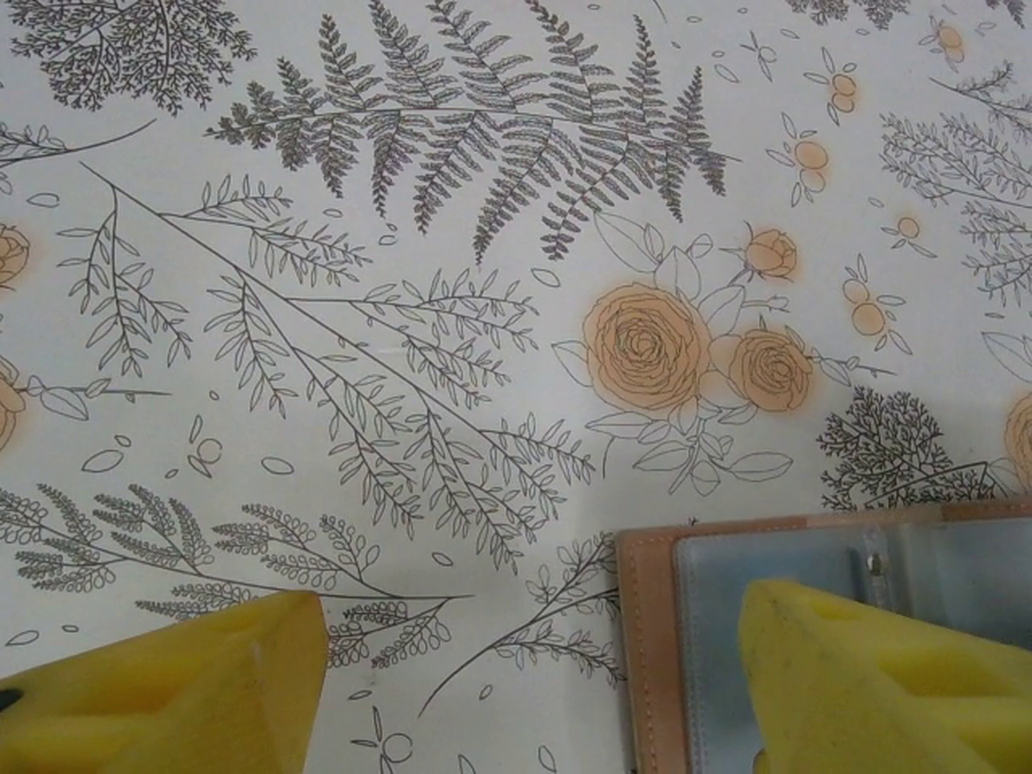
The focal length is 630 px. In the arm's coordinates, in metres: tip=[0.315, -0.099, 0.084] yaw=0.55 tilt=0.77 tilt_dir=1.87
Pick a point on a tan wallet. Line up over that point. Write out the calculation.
Tan wallet: at (647, 571)
Where the gripper would land: (467, 601)
Offset right in the picture ≈ 0.045 m
Offset up in the picture ≈ 0.006 m
Picture right, in the arm's axes = (cos(yaw), sin(yaw)) = (cos(0.55), sin(0.55)) = (0.853, 0.523)
Picture up, in the arm's axes = (-sin(yaw), cos(yaw)) = (-0.523, 0.853)
Move = offset right · picture right + offset up · picture up = 0.045 · (0.853, 0.523) + 0.006 · (-0.523, 0.853) = (0.035, 0.029) m
New position = tip + move = (0.315, -0.099) + (0.035, 0.029) = (0.350, -0.070) m
Distance to move = √(0.035² + 0.029²) = 0.045 m
Lined up already (within 0.02 m)? 0.045 ≥ 0.02, so no
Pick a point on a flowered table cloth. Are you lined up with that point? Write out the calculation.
Flowered table cloth: at (399, 299)
Where the gripper would land: (467, 601)
Offset right in the picture ≈ -0.021 m
Offset up in the picture ≈ 0.079 m
Picture right, in the arm's axes = (cos(yaw), sin(yaw)) = (cos(0.55), sin(0.55)) = (0.853, 0.523)
Picture up, in the arm's axes = (-sin(yaw), cos(yaw)) = (-0.523, 0.853)
Move = offset right · picture right + offset up · picture up = -0.021 · (0.853, 0.523) + 0.079 · (-0.523, 0.853) = (-0.059, 0.056) m
New position = tip + move = (0.315, -0.099) + (-0.059, 0.056) = (0.256, -0.043) m
Distance to move = √((-0.059)² + 0.056²) = 0.081 m
Lined up (within 0.02 m)? 0.081 ≥ 0.02, so no
